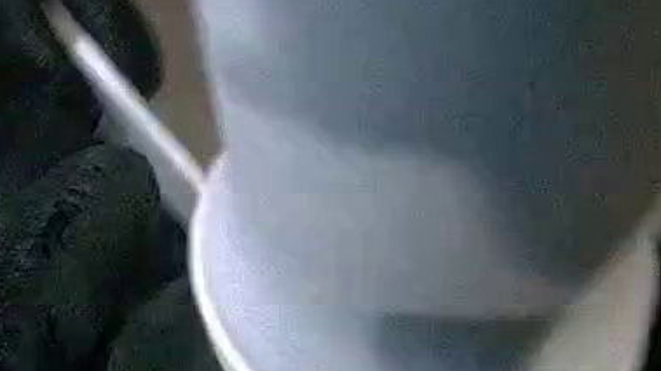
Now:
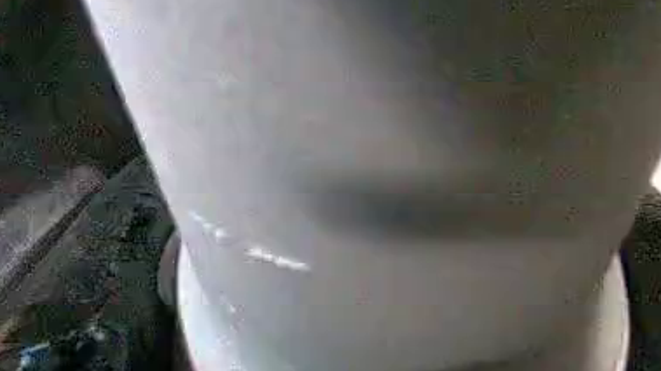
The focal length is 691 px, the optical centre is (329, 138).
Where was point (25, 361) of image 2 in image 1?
on the gripper
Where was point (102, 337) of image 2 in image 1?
on the gripper
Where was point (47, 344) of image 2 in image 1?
on the gripper
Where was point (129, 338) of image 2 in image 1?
on the gripper
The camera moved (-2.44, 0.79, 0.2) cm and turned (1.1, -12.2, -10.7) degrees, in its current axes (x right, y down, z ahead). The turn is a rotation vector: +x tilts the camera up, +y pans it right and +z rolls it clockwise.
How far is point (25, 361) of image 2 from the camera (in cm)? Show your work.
Same point in image 1: it moves with the camera, so can't triangulate
Depth ≈ 6.2 cm
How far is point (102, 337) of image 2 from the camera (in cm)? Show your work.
Same point in image 1: it moves with the camera, so can't triangulate
Depth ≈ 6.7 cm
